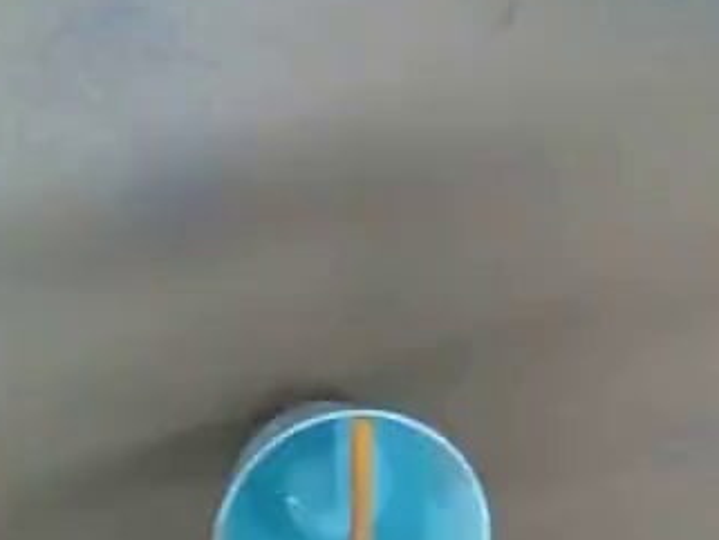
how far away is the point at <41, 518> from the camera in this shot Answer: 30.2 centimeters
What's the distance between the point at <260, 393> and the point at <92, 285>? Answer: 6.7 centimeters
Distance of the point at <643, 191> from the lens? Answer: 31.4 centimeters
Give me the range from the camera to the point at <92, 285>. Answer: 29.1 centimeters
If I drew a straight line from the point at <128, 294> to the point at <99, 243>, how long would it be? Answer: 1.9 centimeters
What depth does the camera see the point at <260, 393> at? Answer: 30.6 centimeters
